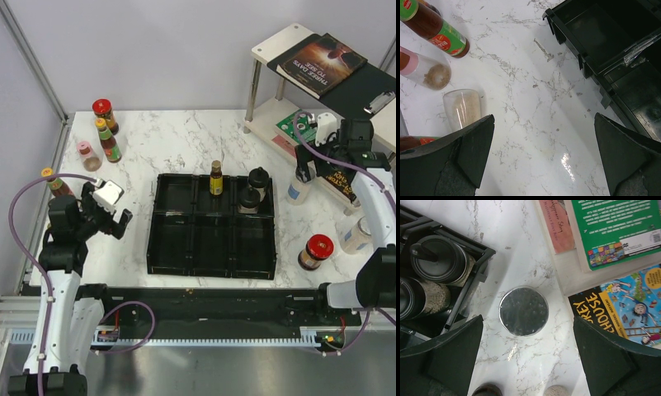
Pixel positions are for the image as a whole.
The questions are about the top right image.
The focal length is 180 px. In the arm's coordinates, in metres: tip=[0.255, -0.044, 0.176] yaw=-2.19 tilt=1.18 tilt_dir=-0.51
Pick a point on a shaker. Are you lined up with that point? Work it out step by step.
Shaker: pixel (422, 73)
Where the gripper would land if lowered vertically: (569, 133)
Gap right in the picture: about -0.270 m
Gap up in the picture: about 0.116 m
Picture right, in the arm's axes = (cos(yaw), sin(yaw)) = (cos(-2.19), sin(-2.19)) = (-0.580, -0.814)
Picture up, in the arm's axes = (-sin(yaw), cos(yaw)) = (0.814, -0.580)
Move = gap right * picture right + gap up * picture up = -0.270 * (-0.580, -0.814) + 0.116 * (0.814, -0.580) = (0.251, 0.153) m
Goal = tip + move = (0.255, -0.044) + (0.251, 0.153) = (0.506, 0.109) m
Distance to move = sqrt(0.251^2 + 0.153^2) = 0.294 m
Lined up (within 0.02 m)? 0.294 >= 0.02, so no
